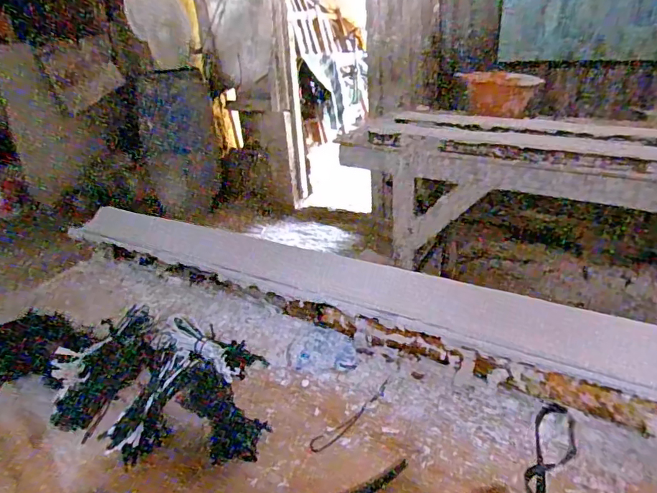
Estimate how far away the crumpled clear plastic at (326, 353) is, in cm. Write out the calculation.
Opposite edges: (286, 355), (358, 355)
True size ≈ 10.0 cm
Size in the image = 358 − 286 = 72 px
Focal length ≈ 470 px
Depth = focal length × true size / size in the image = 470 × 10.0 / 72 = 65.3 cm
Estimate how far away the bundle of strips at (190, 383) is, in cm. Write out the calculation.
Opposite edges: (107, 431), (268, 430)
True size ≈ 19.8 cm
Size in the image = √((268 − 107)² + (431 − 430)²) = 161 px
Depth = focal length × true size / size in the image = 470 × 19.8 / 161 = 57.8 cm
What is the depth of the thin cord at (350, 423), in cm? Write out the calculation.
Opposite edges: (310, 451), (385, 390)
True size ≈ 11.6 cm
Size in the image = √((385 − 310)² + (451 − 390)²) = 97 px
Depth = focal length × true size / size in the image = 470 × 11.6 / 97 = 56.2 cm
